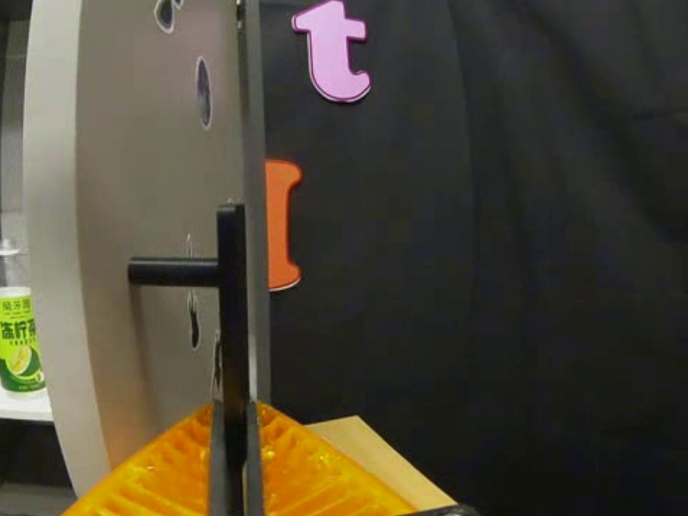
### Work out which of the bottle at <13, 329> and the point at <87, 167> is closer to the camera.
point at <87, 167>

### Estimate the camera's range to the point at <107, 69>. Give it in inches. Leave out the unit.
4.4

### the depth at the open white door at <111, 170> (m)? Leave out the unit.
0.121

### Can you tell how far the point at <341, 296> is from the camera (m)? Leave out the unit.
1.123

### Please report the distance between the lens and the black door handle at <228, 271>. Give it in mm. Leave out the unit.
125

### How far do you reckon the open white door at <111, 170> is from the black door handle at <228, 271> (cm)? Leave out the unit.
4.9

